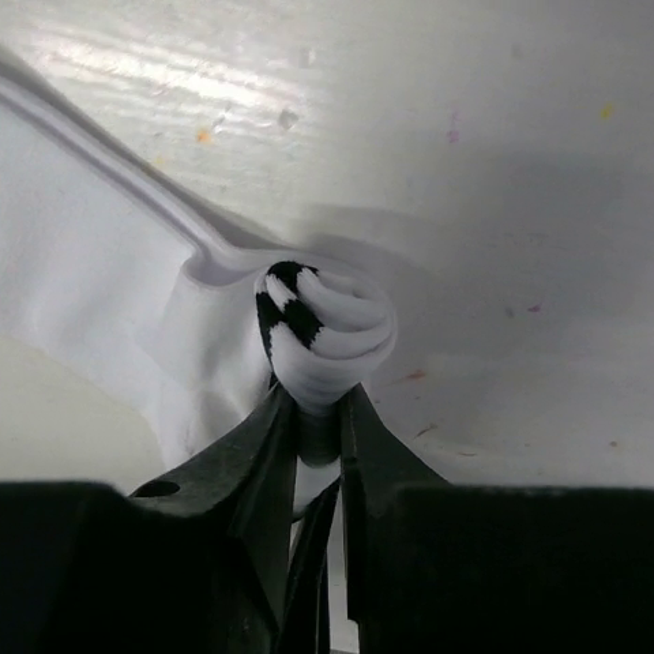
Query: How far is the white fabric at (x=33, y=237) beyond where the jaws currently end, along the gripper axis? A rough figure will do. Reply in plain English.
Result: About 0.03 meters along the axis.
Query: left or right for the white fabric at (x=33, y=237)
Reply in plain English.
Result: Pretty sure it's left.
